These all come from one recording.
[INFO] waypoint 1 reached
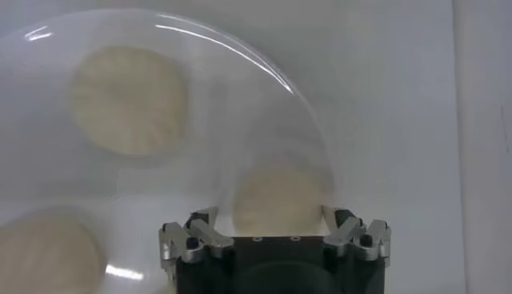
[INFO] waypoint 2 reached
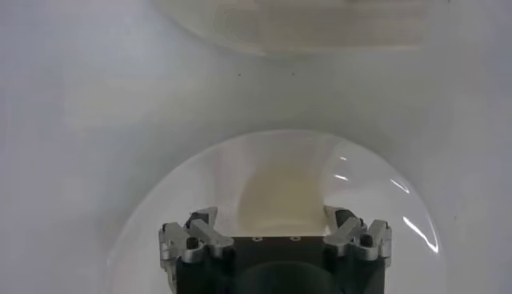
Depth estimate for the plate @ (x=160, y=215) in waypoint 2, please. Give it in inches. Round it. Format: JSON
{"answer_in": 9}
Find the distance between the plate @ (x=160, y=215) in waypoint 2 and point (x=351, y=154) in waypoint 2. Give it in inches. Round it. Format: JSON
{"answer_in": 7}
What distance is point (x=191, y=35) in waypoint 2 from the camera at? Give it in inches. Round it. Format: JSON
{"answer_in": 9}
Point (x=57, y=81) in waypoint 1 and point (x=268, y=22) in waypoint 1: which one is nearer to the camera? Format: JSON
{"answer": "point (x=57, y=81) in waypoint 1"}
